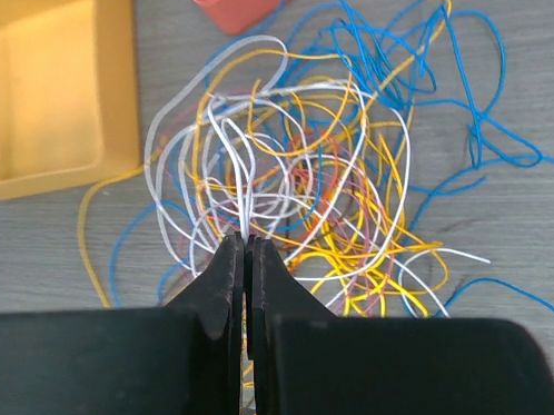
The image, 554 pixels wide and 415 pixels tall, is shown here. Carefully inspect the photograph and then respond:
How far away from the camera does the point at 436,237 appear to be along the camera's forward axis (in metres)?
0.32

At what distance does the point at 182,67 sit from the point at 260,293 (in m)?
0.34

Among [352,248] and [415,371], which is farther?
[352,248]

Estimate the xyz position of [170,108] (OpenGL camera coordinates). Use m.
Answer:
(-0.097, 0.090, -0.390)

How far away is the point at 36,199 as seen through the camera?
0.42 metres

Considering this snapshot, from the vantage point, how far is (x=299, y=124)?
1.162ft

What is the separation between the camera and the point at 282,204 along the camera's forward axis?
0.35 m

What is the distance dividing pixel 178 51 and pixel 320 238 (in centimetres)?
21.5

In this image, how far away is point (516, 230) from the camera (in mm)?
307

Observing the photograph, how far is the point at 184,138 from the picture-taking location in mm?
383

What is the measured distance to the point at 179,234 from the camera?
1.237ft

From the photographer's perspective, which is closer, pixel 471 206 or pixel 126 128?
pixel 471 206

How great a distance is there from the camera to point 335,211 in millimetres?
337

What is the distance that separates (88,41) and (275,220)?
26.6 centimetres

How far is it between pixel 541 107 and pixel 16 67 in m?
0.49

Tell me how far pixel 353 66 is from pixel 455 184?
12.1 cm

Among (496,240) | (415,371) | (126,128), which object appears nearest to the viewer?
(415,371)

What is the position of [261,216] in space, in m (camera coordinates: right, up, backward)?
(-0.012, -0.007, -0.345)

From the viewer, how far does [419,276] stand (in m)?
0.32

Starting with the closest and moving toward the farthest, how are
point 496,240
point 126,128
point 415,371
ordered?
point 415,371 → point 496,240 → point 126,128

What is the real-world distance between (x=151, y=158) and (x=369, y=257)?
8.26 inches

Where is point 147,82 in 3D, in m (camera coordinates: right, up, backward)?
(-0.121, 0.117, -0.399)
